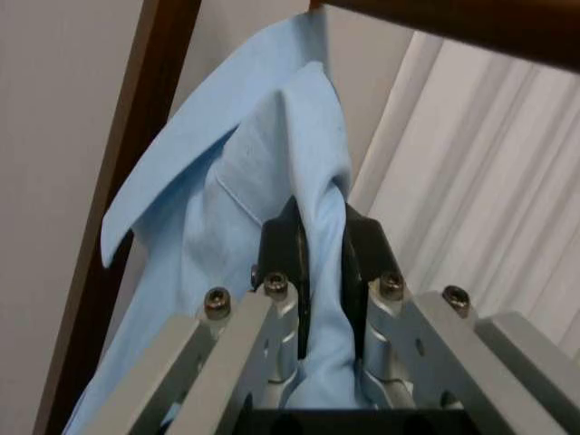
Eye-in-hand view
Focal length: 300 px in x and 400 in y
i need the depth for pixel x=317, y=185
Answer:
About 109 millimetres.
Estimate the camera's range to pixel x=289, y=214.
Answer:
About 114 millimetres.
Give me the direct distance from pixel x=289, y=214 to pixel x=317, y=185.
Answer:
About 14 millimetres.
